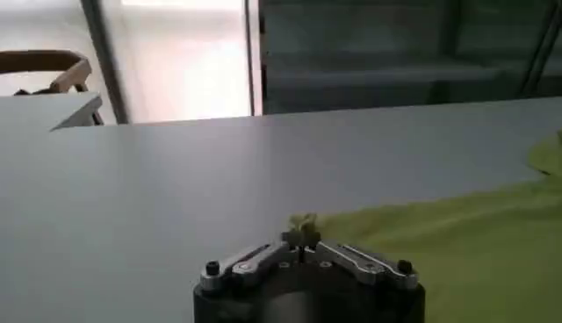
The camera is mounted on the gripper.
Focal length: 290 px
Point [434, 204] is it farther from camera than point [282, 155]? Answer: nope
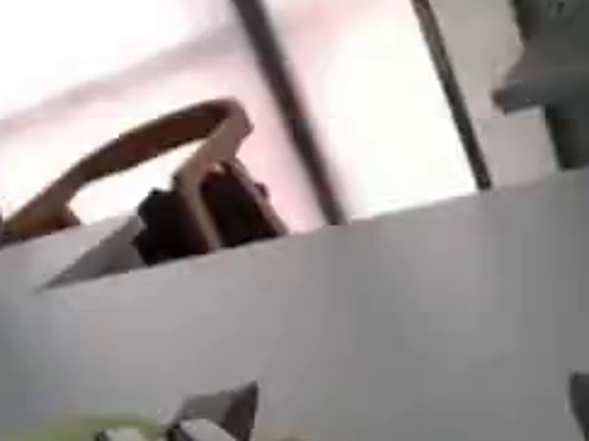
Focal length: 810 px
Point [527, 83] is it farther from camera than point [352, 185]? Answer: nope
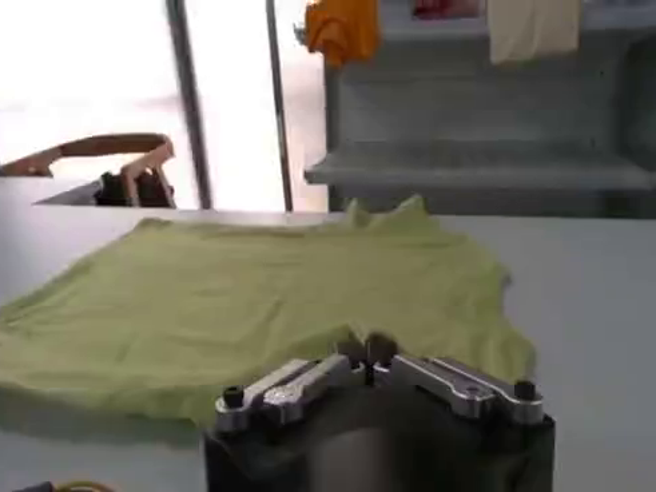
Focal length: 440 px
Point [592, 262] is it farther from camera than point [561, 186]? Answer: nope
